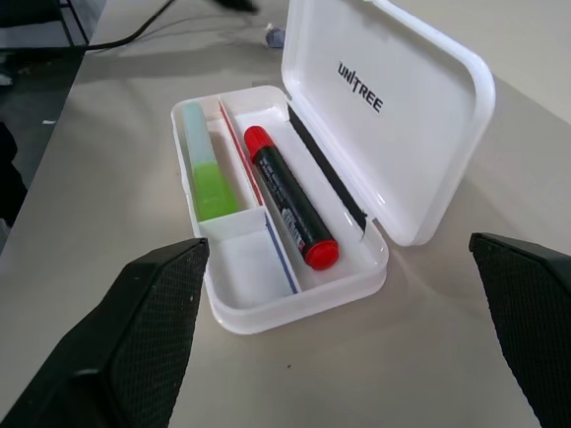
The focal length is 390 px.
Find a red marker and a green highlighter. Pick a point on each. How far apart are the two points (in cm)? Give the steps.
Red marker: at (290, 199), depth ~ 19.1 cm
Green highlighter: at (204, 163), depth ~ 20.6 cm
Gap across the image ~ 5.1 cm
Depth gap = 20.6 - 19.1 = 1.5 cm
Total distance = sqrt(gap across the image**2 + depth gap**2) = sqrt(5.1**2 + 1.5**2) = 5.3 cm
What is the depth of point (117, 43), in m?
0.365
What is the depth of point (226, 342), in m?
0.155
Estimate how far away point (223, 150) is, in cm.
24.1
